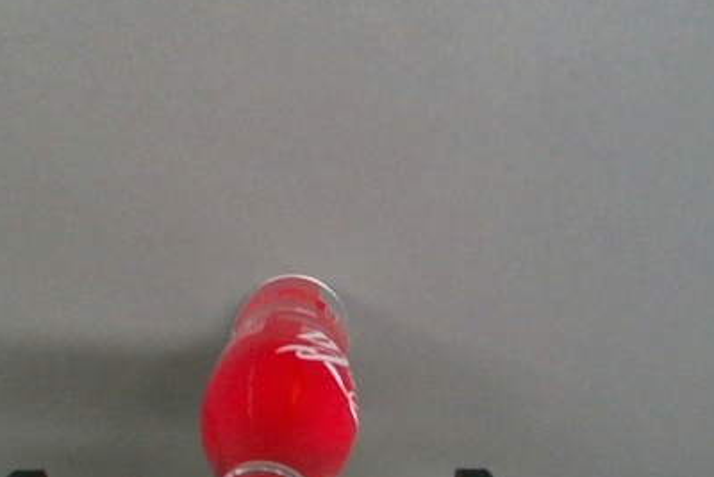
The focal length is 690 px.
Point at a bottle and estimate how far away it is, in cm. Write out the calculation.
Pixel: (281, 402)
Opposite edges: (203, 443), (351, 446)
Size in pixels = √((351 − 203)² + (446 − 443)²) = 148 px
Physical size ≈ 4.3 cm
Depth = focal length × physical size ÷ size in pixels = 690 × 4.3 ÷ 148 = 20.0 cm
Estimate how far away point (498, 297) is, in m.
0.329
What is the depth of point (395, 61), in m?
0.312
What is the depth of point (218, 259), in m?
0.328
